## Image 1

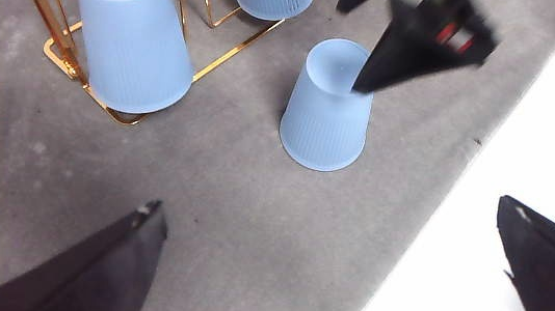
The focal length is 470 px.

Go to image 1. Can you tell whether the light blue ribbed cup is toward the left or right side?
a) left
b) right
a)

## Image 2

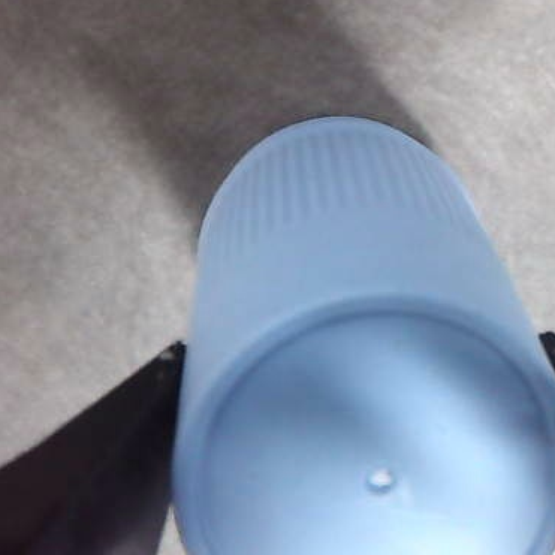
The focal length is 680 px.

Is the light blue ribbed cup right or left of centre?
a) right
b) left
a)

